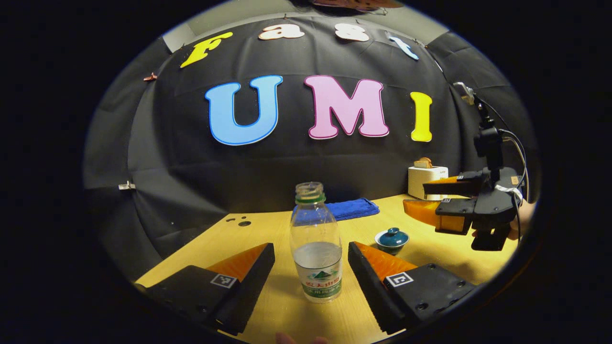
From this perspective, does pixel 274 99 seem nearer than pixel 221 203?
Yes

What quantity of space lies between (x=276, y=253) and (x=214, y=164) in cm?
45.3

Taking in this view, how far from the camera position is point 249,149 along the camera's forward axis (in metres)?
0.536

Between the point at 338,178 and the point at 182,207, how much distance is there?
0.769m

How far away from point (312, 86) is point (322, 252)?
585mm

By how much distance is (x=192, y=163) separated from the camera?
534 millimetres

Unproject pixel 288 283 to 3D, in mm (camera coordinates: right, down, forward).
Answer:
(-35, 243, 228)

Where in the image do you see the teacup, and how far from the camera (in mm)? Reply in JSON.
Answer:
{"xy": [392, 239], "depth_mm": 250}

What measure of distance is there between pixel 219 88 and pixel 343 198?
75.2 cm

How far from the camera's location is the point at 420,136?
1.874 feet

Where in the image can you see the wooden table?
(267,306)

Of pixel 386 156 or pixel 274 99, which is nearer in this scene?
pixel 274 99

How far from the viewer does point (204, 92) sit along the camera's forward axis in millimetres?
457

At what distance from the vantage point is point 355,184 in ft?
2.028

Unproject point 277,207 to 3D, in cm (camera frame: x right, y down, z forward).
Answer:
(-11.9, 15.8, 62.4)

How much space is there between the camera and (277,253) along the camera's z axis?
1.127 ft

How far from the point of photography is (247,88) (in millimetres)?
473

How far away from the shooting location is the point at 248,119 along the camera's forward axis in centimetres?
50.0
